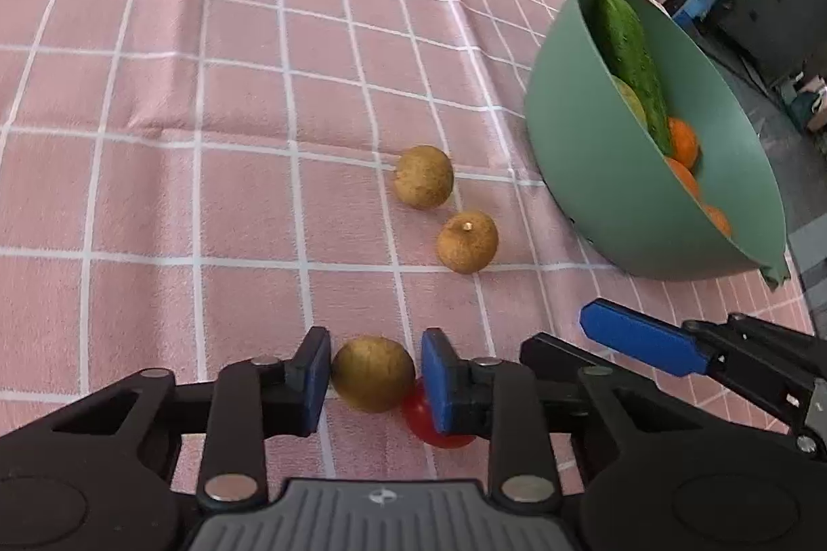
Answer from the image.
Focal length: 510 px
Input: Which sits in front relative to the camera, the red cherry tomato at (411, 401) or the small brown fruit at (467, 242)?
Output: the red cherry tomato
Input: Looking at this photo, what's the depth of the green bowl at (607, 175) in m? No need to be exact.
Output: 0.21m
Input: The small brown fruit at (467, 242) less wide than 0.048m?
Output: yes
